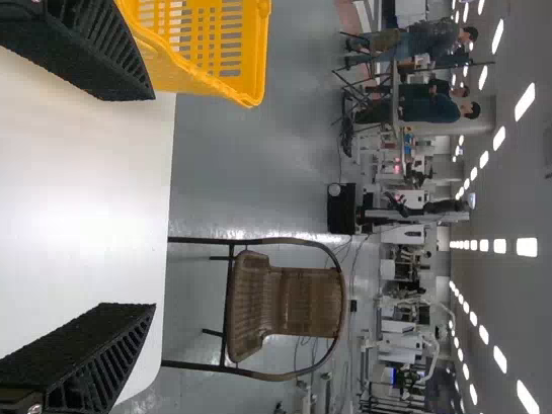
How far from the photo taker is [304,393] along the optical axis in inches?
145.87

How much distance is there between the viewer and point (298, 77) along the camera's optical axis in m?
3.523

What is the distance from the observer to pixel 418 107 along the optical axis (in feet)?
17.376

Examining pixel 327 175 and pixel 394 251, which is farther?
pixel 394 251

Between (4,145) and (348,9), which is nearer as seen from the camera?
(4,145)

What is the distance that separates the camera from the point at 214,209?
2.172m

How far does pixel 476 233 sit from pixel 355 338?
3.950 m

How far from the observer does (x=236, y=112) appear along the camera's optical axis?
7.911ft

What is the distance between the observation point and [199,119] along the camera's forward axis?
2021mm

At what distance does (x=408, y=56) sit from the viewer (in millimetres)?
5123

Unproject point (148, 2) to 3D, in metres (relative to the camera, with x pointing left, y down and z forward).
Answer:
(0.170, -0.274, 0.532)

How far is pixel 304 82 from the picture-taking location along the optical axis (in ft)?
12.104

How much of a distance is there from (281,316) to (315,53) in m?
3.078

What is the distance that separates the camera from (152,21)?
537mm

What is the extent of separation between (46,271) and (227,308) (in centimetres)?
112.0

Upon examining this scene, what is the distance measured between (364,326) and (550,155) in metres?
4.070

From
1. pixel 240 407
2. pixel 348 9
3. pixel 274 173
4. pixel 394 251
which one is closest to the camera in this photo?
pixel 240 407

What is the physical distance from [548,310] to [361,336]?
291.9 cm

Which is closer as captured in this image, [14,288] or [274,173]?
[14,288]

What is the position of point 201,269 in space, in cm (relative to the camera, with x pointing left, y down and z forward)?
(37.9, 32.0, 206.0)

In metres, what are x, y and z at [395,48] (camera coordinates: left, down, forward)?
(-1.552, -2.072, 5.061)

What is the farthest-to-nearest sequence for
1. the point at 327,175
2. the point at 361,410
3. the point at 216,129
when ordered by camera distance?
the point at 361,410
the point at 327,175
the point at 216,129

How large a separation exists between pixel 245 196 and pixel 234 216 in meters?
0.199
